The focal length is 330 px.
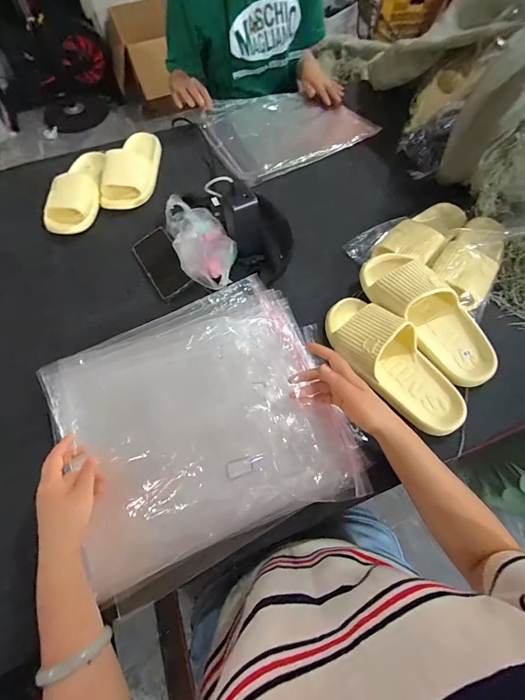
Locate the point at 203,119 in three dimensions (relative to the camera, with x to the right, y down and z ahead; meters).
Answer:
(-0.151, -0.595, 0.849)

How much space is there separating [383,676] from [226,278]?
0.507 metres

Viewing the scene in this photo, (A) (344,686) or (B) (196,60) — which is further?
(B) (196,60)

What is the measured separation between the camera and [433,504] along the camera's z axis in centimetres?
42.6

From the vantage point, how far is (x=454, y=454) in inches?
19.24

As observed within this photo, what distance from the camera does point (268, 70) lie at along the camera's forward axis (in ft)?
3.259

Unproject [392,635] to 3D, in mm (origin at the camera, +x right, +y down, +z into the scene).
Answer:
(96, 211, 244)

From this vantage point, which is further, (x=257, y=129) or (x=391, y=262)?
(x=257, y=129)

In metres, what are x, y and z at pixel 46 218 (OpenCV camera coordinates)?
(-0.458, -0.278, 0.698)

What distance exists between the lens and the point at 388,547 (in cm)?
57.0

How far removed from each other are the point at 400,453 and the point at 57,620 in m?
0.429

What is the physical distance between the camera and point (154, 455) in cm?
45.6

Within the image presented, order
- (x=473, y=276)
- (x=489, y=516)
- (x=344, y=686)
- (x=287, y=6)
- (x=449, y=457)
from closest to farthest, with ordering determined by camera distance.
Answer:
(x=344, y=686)
(x=489, y=516)
(x=449, y=457)
(x=473, y=276)
(x=287, y=6)

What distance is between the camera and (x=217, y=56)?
92.8 cm

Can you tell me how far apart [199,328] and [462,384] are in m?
0.422

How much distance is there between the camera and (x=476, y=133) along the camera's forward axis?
58.8 cm

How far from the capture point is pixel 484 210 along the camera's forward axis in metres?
0.615

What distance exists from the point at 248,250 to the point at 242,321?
0.161 metres

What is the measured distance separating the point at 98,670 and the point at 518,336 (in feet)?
2.459

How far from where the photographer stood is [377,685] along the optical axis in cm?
21.8

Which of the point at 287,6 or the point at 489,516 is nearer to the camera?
the point at 489,516

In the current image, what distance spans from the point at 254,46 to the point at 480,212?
80.4 centimetres

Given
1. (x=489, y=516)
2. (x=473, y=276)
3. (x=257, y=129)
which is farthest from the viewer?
(x=257, y=129)
